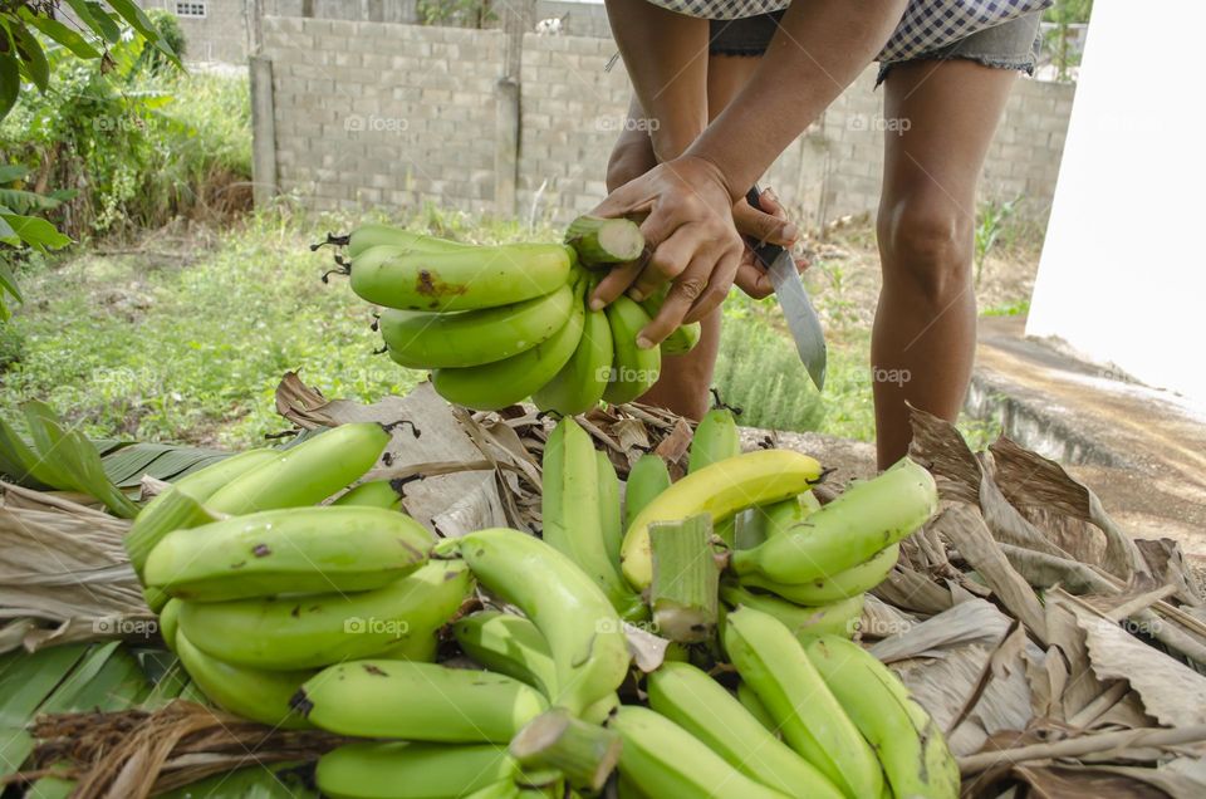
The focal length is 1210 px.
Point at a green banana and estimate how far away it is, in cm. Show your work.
Position in the image: (328, 619)
Edges: (192, 642), (471, 589)
Apparent size = sqrt((471 - 192)^2 + (642 - 589)^2) = 284 px
Real size ≈ 17.1 cm
Depth = focal length * real size / apparent size = 1210 * 17.1 / 284 = 72.9 cm
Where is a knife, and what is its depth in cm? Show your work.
Position in the image: (793, 299)
Edges: (750, 189), (823, 387)
Apparent size = sqrt((823 - 750)^2 + (387 - 189)^2) = 211 px
Real size ≈ 19.2 cm
Depth = focal length * real size / apparent size = 1210 * 19.2 / 211 = 110.1 cm
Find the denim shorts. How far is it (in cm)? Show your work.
Position in the image: (972, 47)
Edges: (709, 34), (1038, 47)
Apparent size = sqrt((1038 - 709)^2 + (47 - 34)^2) = 329 px
Real size ≈ 38.2 cm
Depth = focal length * real size / apparent size = 1210 * 38.2 / 329 = 140.5 cm
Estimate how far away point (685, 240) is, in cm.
96.2
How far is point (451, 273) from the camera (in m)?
0.859
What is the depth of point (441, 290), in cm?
86.1
